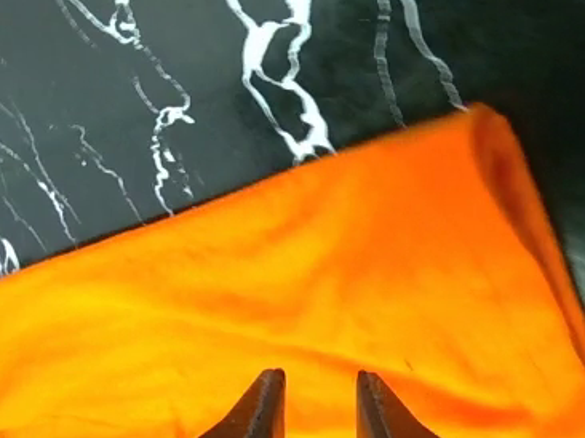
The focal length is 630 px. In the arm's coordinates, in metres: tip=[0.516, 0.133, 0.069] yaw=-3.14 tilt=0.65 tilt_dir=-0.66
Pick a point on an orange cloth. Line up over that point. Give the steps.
Orange cloth: pixel (400, 258)
Going straight down, the gripper lands at: (412, 291)
Gap right in the image: about -0.004 m
Gap up in the image: about 0.010 m
Image right, in the arm's axes = (cos(yaw), sin(yaw)) = (cos(-3.14), sin(-3.14)) = (-1.000, -0.002)
Image up, in the arm's axes = (-sin(yaw), cos(yaw)) = (0.002, -1.000)
Move = gap right * image right + gap up * image up = -0.004 * (-1.000, -0.002) + 0.010 * (0.002, -1.000) = (0.004, -0.010) m
Goal = tip + move = (0.516, 0.133) + (0.004, -0.010) = (0.520, 0.123) m
Length of the move = sqrt(0.004^2 + (-0.010)^2) = 0.011 m
Lined up to begin with (within 0.02 m)? 0.011 < 0.02, so yes
